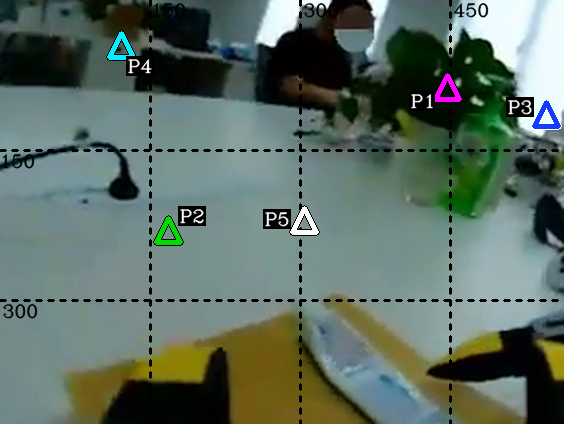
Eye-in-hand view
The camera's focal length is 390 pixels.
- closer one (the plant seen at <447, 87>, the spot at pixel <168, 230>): spot at pixel <168, 230>
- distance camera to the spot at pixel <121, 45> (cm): 234.2
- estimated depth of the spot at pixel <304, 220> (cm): 47.5
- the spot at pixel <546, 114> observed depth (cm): 184.6
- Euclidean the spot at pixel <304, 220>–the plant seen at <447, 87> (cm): 53.8
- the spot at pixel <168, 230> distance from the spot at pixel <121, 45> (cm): 251.5
